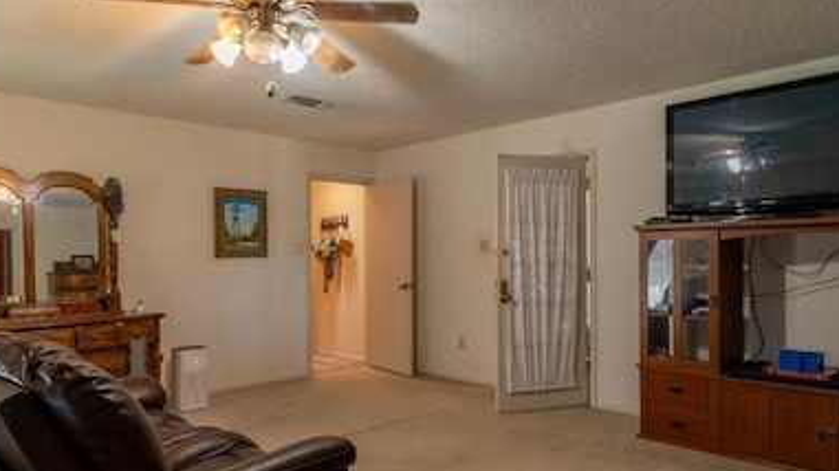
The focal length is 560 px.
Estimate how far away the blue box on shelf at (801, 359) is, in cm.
317.8
